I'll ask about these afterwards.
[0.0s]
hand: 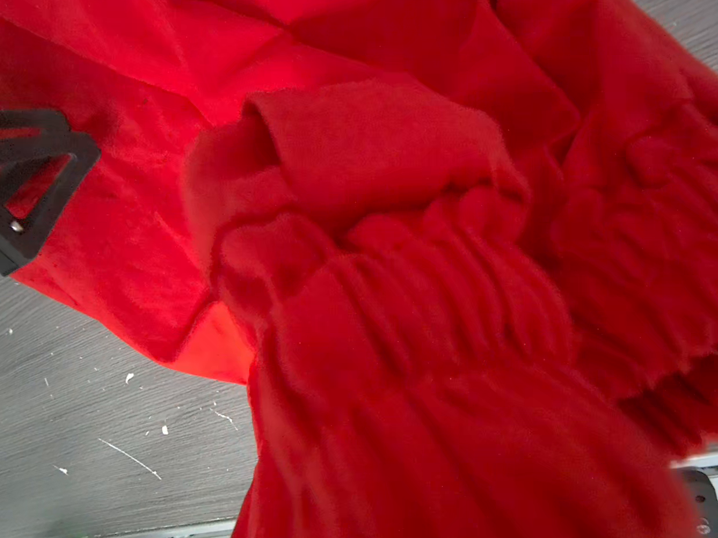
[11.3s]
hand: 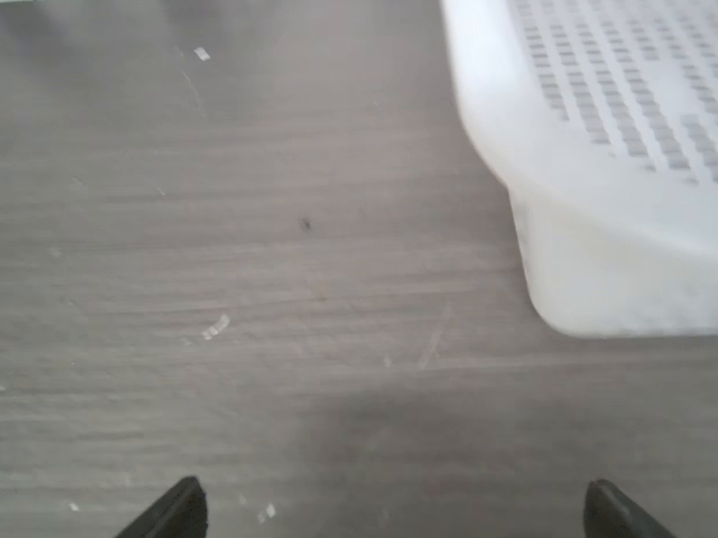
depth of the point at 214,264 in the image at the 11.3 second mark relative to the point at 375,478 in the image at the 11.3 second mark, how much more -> 5.9cm
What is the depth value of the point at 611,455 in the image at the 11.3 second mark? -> 11.9cm
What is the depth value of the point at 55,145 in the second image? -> 25.9cm
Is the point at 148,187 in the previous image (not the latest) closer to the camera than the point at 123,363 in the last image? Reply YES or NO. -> NO
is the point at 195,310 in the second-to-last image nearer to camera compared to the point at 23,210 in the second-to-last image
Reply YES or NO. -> NO
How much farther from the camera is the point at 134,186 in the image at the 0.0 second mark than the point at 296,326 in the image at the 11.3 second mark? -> 11.6cm
